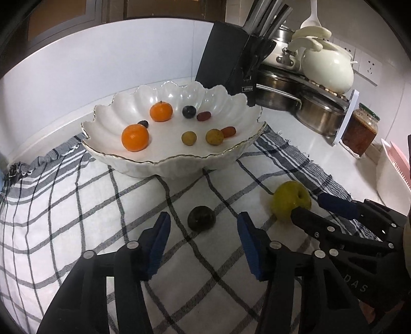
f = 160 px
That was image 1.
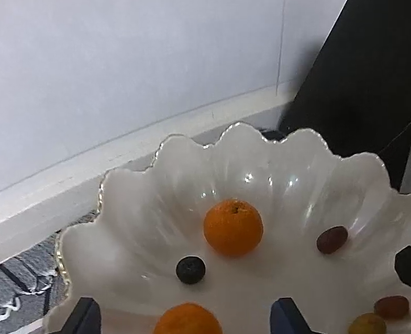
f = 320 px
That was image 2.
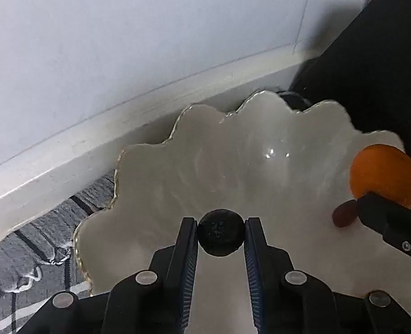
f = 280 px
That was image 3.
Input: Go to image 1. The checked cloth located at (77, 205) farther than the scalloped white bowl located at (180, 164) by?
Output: 22 millimetres.
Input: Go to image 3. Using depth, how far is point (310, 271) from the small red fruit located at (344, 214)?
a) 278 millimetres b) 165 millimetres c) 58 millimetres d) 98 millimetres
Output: c) 58 millimetres
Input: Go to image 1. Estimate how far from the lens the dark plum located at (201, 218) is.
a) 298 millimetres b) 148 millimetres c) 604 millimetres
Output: b) 148 millimetres
